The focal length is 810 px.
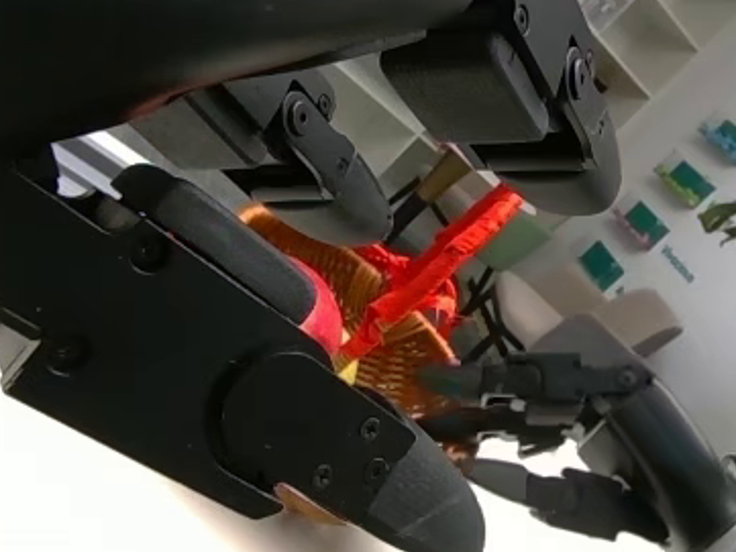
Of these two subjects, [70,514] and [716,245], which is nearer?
[70,514]

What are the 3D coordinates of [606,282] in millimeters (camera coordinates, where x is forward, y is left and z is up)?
(3578, -1082, -30)

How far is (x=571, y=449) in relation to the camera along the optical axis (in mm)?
847

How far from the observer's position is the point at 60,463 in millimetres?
350

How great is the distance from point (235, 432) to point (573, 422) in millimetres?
310

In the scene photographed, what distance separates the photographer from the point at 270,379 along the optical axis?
0.10 meters

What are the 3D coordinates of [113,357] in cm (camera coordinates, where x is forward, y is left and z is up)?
(9.3, 2.8, -0.9)

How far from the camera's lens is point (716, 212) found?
204.2cm

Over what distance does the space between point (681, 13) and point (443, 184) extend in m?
1.79

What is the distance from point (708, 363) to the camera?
2988 millimetres

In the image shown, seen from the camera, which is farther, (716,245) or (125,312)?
(716,245)

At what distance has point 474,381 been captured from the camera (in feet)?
1.31

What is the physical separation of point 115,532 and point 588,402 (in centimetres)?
20.8

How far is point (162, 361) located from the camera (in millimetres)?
96

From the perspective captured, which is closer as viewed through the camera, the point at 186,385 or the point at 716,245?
the point at 186,385

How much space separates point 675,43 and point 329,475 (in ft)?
14.20

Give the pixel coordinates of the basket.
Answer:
(349, 296)

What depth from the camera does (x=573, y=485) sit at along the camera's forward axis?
0.37 m
